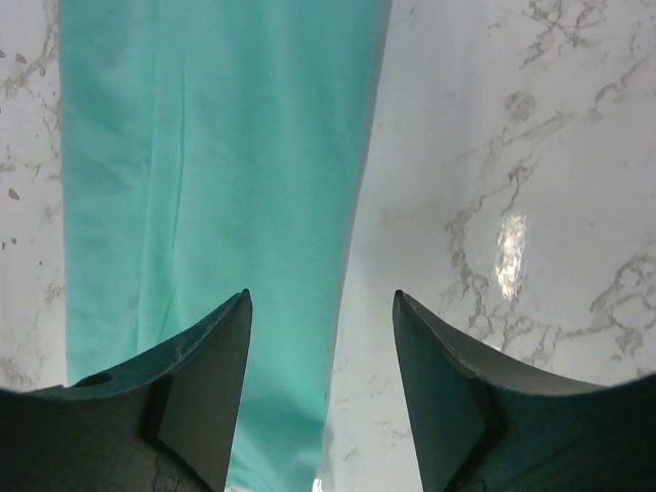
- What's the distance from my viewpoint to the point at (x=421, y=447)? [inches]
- 4.3 in
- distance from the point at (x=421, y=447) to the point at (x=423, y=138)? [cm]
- 14.1 cm
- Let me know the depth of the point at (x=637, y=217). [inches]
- 7.0 in
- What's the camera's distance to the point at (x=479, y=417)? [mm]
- 68 mm
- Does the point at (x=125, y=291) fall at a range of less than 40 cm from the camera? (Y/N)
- Y
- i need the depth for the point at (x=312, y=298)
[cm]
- 22.8 cm
